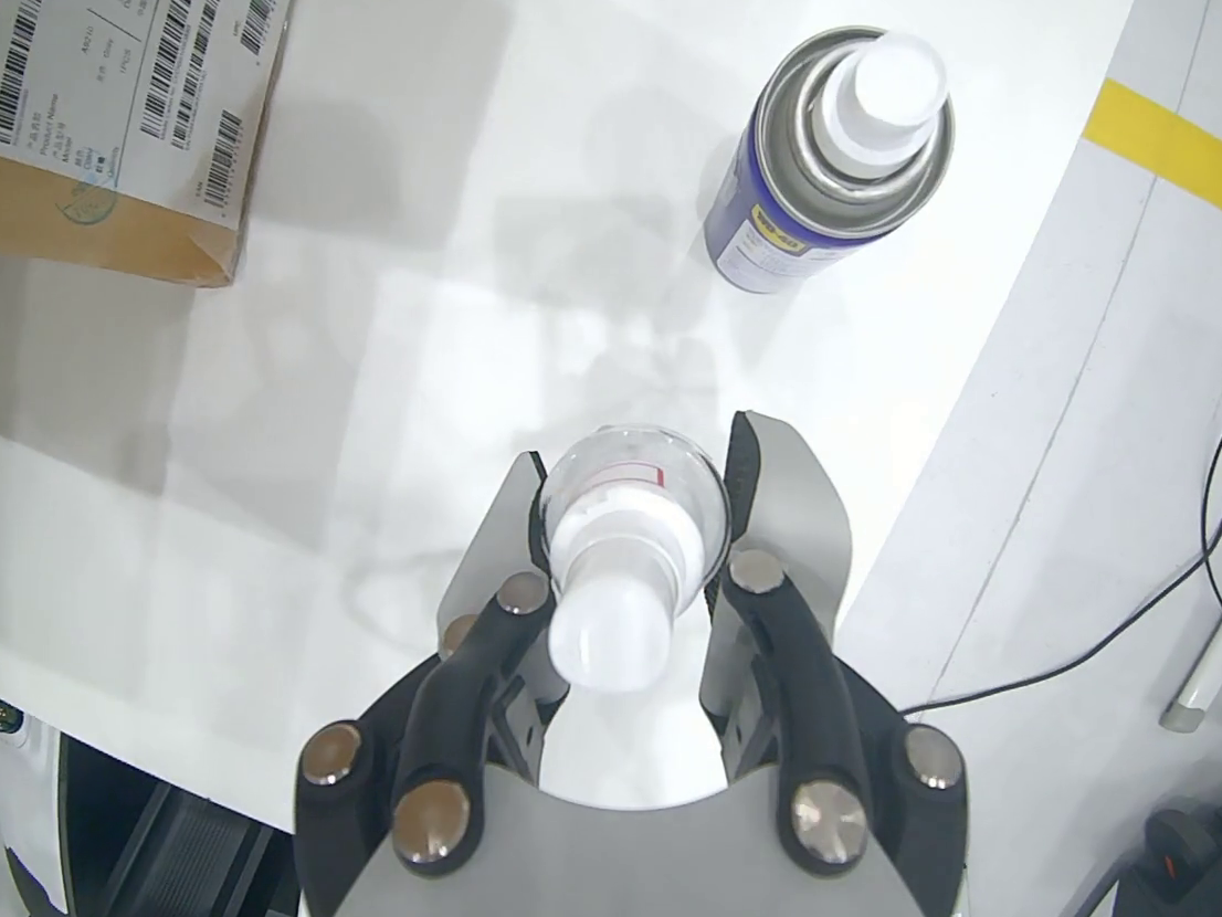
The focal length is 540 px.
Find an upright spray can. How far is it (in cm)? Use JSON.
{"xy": [832, 170], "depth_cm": 11.0}
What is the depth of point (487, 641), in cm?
7.5
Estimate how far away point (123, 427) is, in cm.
21.4
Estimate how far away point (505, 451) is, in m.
0.22
